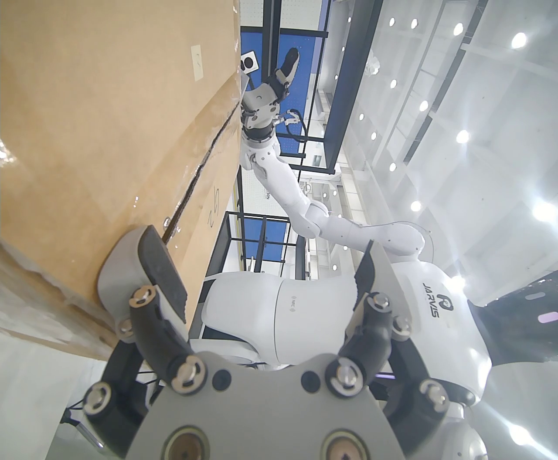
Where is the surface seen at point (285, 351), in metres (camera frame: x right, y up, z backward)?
(0.042, -0.264, -0.462)

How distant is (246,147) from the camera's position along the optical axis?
0.463 meters

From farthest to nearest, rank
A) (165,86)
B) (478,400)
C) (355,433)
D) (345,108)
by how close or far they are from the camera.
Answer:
(345,108)
(478,400)
(165,86)
(355,433)

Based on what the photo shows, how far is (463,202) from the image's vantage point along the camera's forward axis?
12.622 ft

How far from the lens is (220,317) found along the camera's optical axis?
514 millimetres

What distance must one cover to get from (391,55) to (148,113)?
690.5cm

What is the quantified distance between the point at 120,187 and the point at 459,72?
604.3 centimetres

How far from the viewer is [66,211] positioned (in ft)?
0.210

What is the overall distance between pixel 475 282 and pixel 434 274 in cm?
479.5

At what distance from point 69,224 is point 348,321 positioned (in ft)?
1.585

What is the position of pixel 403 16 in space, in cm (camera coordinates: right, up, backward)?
(304.6, 484.9, -417.0)

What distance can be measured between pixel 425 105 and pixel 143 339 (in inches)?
244.36

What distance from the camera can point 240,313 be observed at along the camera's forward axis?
50.2 centimetres

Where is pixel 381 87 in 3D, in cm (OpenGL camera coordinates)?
(292.8, 373.3, -512.1)

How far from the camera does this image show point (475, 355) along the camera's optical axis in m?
0.351

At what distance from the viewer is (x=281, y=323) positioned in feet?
1.549

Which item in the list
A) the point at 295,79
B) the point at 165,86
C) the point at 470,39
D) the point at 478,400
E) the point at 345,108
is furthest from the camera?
the point at 470,39

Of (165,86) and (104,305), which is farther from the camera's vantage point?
(165,86)

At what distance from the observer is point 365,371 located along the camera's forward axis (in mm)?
60

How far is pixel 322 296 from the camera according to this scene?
1.621 ft

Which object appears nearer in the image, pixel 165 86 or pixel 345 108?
pixel 165 86

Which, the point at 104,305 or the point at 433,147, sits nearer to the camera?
the point at 104,305
